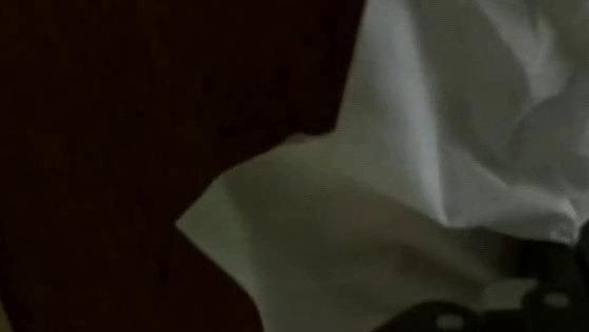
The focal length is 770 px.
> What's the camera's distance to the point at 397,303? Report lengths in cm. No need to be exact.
about 15 centimetres
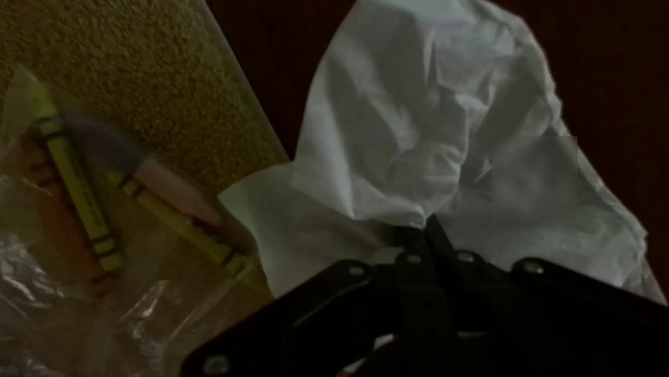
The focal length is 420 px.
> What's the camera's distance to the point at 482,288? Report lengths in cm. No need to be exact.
about 10 centimetres
